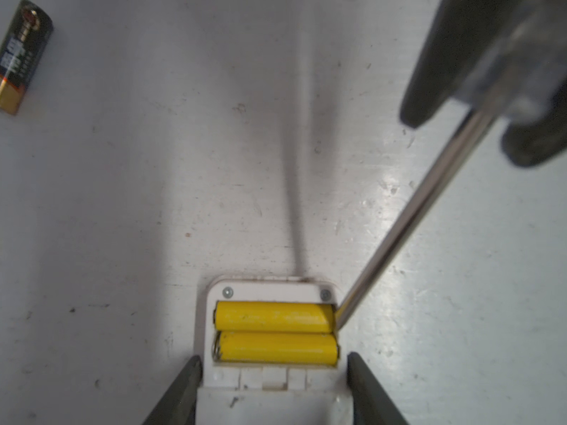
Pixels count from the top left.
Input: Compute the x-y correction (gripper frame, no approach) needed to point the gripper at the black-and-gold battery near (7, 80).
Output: Aligning the claw with the black-and-gold battery near (7, 80) in the end effector's frame takes 10.5 centimetres left and 9.5 centimetres up.
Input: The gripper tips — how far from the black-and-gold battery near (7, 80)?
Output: The black-and-gold battery near (7, 80) lies roughly 15.2 centimetres from the fingertips.
